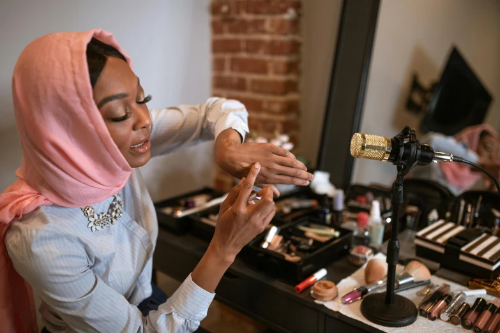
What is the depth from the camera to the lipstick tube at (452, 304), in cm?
84.4
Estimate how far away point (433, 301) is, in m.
0.871
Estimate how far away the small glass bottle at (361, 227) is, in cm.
113.0
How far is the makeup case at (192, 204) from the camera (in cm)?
124.0
